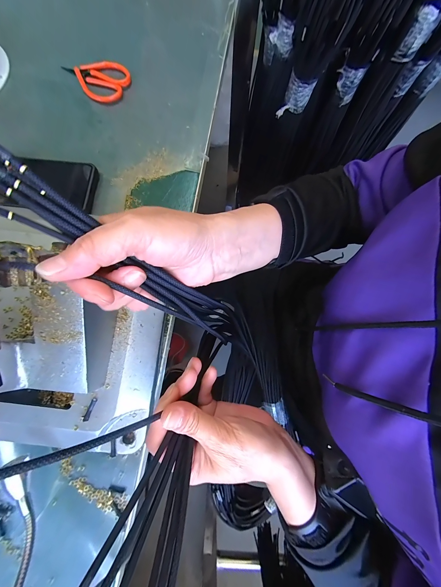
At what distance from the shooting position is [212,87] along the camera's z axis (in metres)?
0.36

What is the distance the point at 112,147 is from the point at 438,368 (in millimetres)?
443

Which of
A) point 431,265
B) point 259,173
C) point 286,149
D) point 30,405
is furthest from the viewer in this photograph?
point 259,173

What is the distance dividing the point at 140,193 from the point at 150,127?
0.12m

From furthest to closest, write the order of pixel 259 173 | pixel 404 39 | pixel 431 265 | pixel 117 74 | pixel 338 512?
pixel 259 173 → pixel 117 74 → pixel 404 39 → pixel 338 512 → pixel 431 265

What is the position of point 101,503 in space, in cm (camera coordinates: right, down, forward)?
(-13.0, 22.9, 24.4)

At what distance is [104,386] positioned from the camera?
0.24 m

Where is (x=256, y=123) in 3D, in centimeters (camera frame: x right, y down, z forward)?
(8.6, -41.0, 53.7)

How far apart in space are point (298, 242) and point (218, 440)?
0.19 meters

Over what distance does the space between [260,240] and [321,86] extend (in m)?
0.42

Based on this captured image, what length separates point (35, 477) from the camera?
23.9 cm

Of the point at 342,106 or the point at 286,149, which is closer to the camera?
the point at 342,106

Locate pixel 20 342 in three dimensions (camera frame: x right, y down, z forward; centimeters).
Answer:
(-17.6, 4.3, 19.7)

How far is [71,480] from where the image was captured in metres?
0.25

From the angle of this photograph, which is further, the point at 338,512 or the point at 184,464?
the point at 338,512

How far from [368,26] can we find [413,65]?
0.12 meters

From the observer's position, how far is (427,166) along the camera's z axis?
0.17m

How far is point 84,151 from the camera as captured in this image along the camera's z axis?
0.33m

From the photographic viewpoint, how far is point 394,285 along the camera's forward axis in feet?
0.53

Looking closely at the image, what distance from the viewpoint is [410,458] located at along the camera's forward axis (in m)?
0.14

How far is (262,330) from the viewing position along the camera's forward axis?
40.7cm

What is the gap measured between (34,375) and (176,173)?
0.977ft
